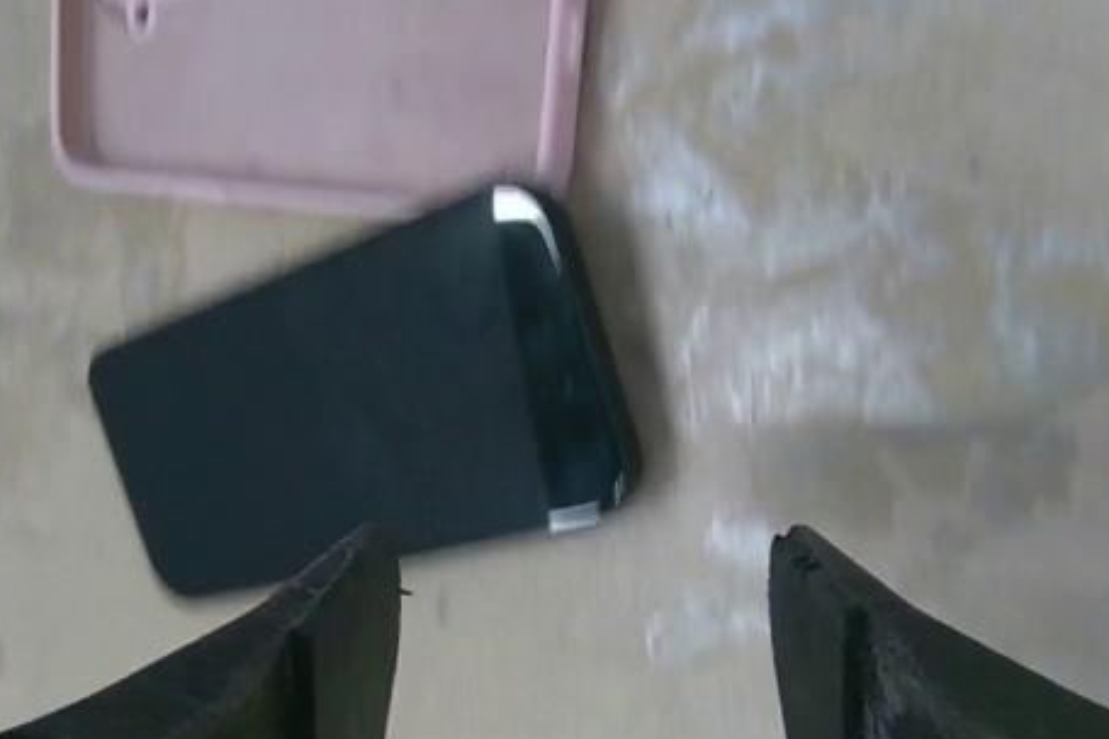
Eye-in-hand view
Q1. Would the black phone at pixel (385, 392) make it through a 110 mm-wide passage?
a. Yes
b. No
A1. a

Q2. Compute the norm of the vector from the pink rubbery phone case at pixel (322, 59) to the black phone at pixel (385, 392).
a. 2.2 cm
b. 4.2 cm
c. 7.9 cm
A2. c

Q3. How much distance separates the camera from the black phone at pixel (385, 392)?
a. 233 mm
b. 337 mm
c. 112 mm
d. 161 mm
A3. a

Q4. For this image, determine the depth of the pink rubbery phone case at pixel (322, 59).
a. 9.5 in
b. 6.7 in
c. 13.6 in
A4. a

